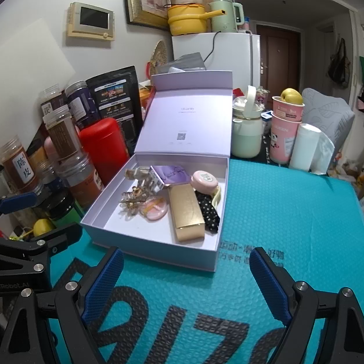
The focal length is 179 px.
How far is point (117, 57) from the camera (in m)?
0.53
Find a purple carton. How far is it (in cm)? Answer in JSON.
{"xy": [171, 174], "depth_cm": 34.7}
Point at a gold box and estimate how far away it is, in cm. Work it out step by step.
Position in the image: (186, 213)
Edges: (171, 214), (200, 209)
Apparent size = √((200 - 171)² + (214 - 209)²) = 29 px
Actual size ≈ 4.6 cm
Depth = focal length · actual size / apparent size = 179 · 4.6 / 29 = 28.4 cm
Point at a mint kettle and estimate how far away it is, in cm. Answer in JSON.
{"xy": [246, 133], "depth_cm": 40.5}
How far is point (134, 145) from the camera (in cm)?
47.3
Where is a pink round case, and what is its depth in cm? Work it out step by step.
Position in the image: (205, 180)
Edges: (191, 176), (216, 188)
Apparent size = √((216 - 191)² + (188 - 176)²) = 28 px
Actual size ≈ 5.2 cm
Depth = focal length · actual size / apparent size = 179 · 5.2 / 28 = 33.2 cm
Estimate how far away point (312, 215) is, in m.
0.29
